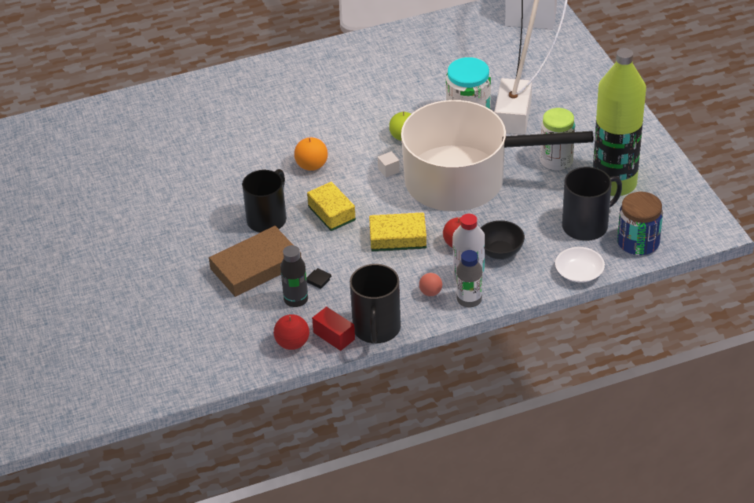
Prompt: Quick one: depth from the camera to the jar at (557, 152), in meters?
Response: around 3.29 metres

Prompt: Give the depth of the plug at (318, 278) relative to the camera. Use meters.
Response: around 3.12 metres

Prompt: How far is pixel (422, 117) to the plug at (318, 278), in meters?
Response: around 0.42 metres

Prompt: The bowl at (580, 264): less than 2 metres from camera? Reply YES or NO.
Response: NO

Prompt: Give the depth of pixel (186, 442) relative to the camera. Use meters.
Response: around 4.07 metres

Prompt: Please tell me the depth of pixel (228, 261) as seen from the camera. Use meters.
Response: around 3.13 metres

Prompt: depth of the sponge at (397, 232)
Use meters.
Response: around 3.17 metres

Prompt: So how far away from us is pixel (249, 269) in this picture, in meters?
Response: around 3.11 metres

